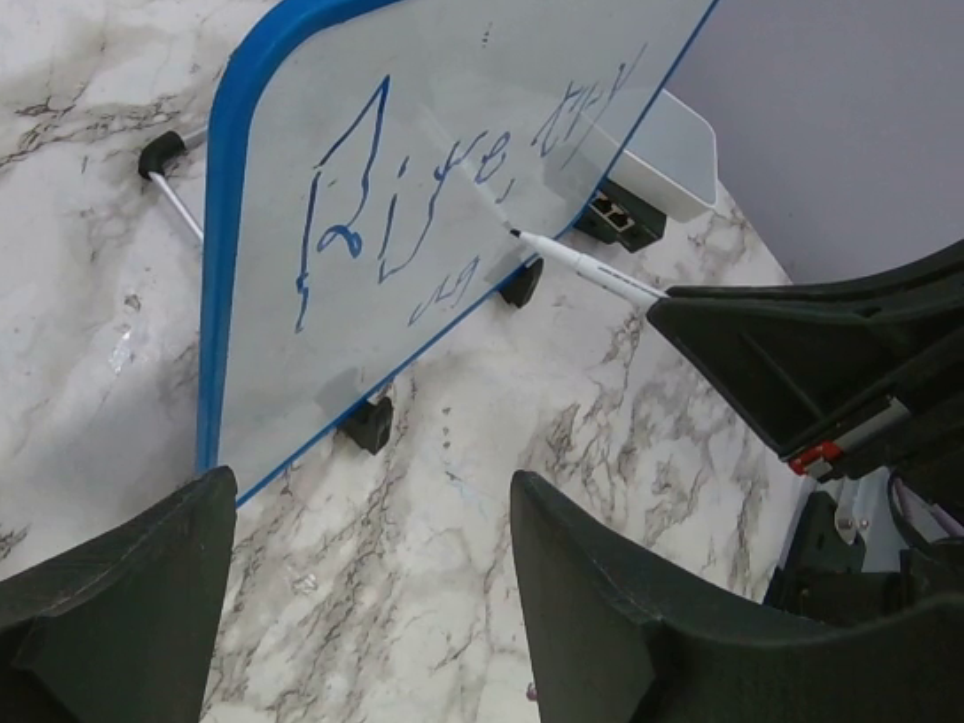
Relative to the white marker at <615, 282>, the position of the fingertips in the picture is lower.
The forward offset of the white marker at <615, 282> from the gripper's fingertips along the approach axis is 15.7 centimetres.
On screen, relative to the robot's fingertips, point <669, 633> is lower.
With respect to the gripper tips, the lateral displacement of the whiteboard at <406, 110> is 0.8 centimetres to the right.
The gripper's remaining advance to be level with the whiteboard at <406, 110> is 7.2 centimetres.
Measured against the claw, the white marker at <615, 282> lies right.
